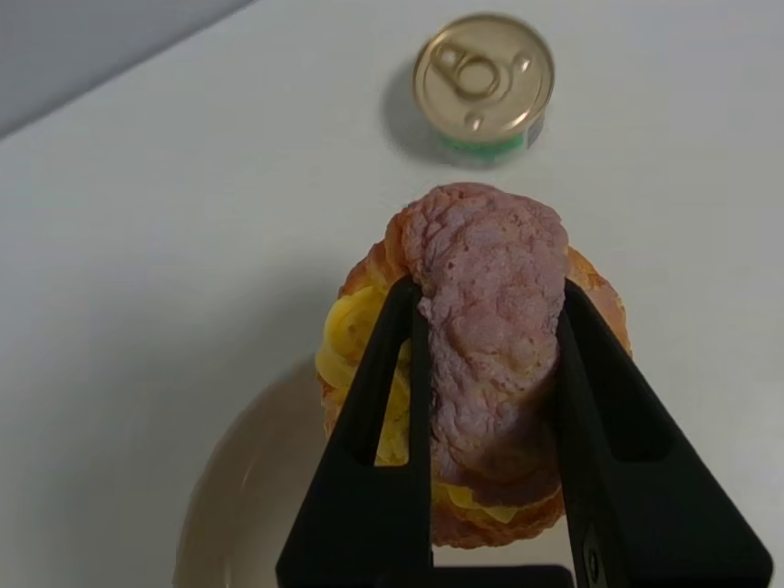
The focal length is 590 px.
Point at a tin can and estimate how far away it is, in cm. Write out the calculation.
Location: (483, 72)
Edge pixels: (428, 120), (549, 51)
Size in pixels = sqrt((549 - 428)^2 + (120 - 51)^2) = 139 px
Physical size ≈ 6.7 cm
Distance = focal length * physical size / size in pixels = 590 * 6.7 / 139 = 28.4 cm
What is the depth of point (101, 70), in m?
0.34
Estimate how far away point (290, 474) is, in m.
0.28
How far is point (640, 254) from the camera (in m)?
0.29
